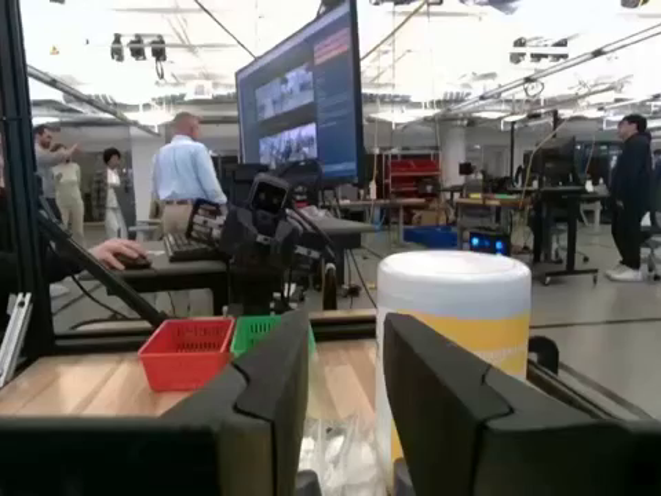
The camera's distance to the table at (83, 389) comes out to 0.56 m.
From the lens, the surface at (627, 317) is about 3.68 m away.
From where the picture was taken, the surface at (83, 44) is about 4.35 m away.
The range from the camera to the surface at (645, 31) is 4.80 m.
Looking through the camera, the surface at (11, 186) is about 0.63 m away.
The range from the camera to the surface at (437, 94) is 5.03 m.
